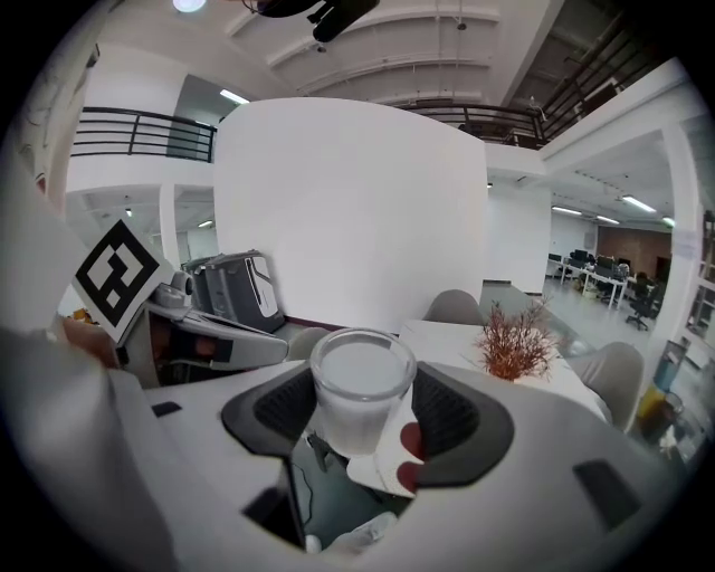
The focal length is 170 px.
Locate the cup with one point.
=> (x=361, y=380)
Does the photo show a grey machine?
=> Yes.
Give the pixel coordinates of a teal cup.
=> Not in this picture.
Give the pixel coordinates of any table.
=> (x=447, y=332)
